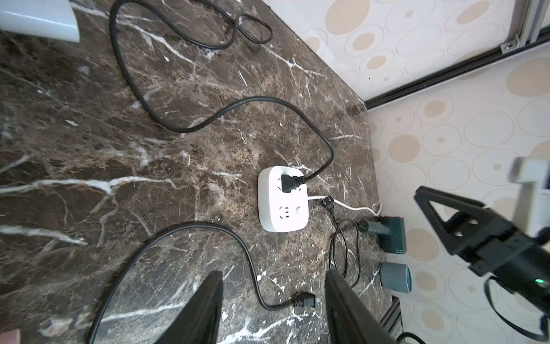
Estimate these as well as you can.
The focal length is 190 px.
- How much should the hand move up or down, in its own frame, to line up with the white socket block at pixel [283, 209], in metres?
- It's 0.096 m down.
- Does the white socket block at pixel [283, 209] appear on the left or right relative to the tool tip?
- From what I can see, right.
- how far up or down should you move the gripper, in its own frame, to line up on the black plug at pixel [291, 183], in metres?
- It's 0.063 m down in the gripper's frame.
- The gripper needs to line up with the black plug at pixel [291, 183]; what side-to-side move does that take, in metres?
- My estimate is 0.029 m to the right.
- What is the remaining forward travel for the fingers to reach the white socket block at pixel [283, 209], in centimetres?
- 17.9 cm in the pointing direction.
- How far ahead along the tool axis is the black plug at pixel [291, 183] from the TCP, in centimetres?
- Roughly 20.0 cm ahead of the tips.
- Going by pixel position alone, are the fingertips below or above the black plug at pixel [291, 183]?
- The fingertips appear below the black plug at pixel [291, 183] in the image.
